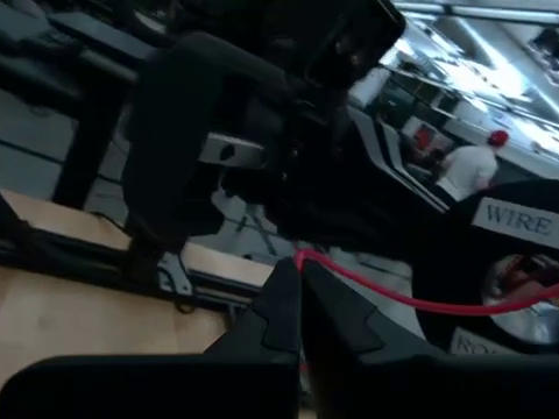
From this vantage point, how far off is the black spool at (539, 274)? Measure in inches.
5.3 in
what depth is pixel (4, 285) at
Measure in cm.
44.0 cm
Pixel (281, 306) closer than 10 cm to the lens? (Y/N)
Y
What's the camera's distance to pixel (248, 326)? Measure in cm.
6.6 cm
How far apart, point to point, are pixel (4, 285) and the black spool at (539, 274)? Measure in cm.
52.8 cm
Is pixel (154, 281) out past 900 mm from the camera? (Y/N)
N
